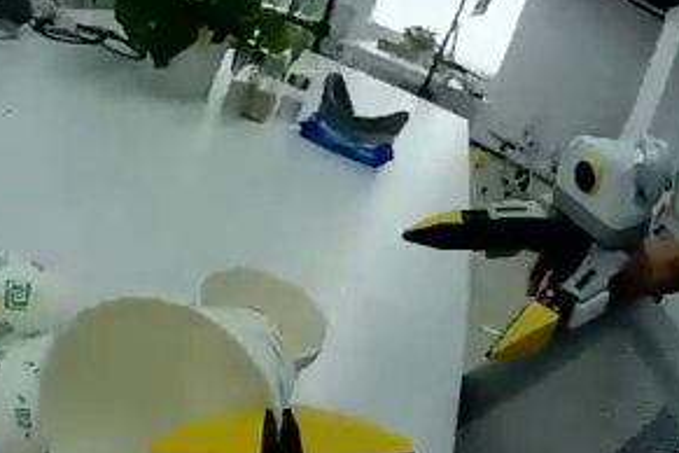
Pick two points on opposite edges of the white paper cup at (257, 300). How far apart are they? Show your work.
Physical span: about 6.9 cm
Opposite edges: (216, 273), (323, 344)
Apparent span = sqrt((323 - 216)^2 + (344 - 273)^2) = 128 px
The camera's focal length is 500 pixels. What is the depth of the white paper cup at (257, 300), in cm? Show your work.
Depth = focal length * physical span / apparent span = 500 * 6.9 / 128 = 27.0 cm
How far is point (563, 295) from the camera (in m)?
0.273
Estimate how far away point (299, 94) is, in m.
0.937
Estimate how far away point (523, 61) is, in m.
4.850
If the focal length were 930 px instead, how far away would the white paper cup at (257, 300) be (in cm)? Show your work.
Depth = focal length * physical span / apparent span = 930 * 6.9 / 128 = 50.1 cm
